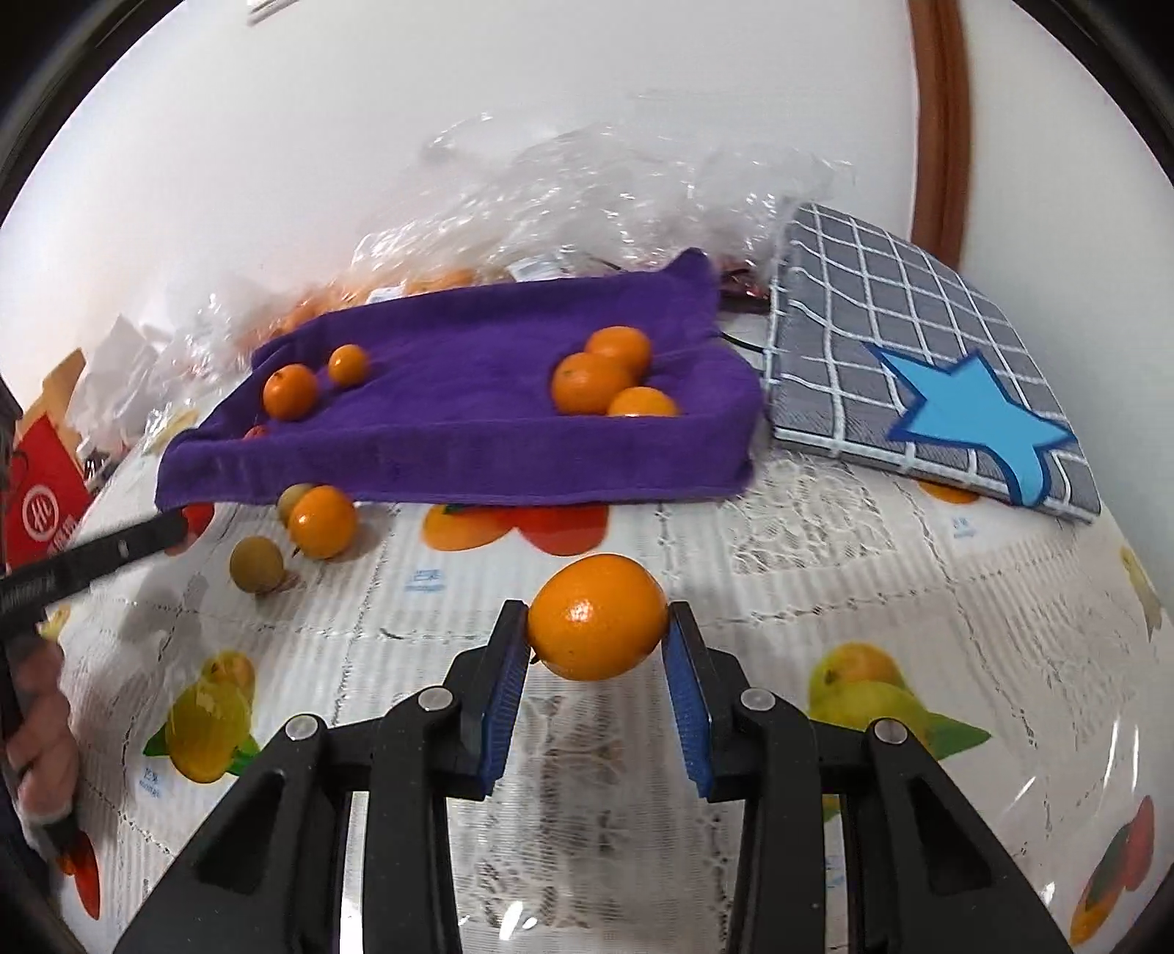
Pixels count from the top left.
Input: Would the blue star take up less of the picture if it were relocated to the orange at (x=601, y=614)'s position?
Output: no
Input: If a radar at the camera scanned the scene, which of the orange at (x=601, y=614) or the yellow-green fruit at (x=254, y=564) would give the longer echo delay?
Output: the yellow-green fruit
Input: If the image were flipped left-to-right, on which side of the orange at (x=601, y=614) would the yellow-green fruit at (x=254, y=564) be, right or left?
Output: right
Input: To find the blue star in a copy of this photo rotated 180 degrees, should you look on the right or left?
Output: left
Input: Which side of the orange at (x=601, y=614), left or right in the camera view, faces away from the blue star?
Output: left
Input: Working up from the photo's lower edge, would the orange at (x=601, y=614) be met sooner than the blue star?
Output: yes
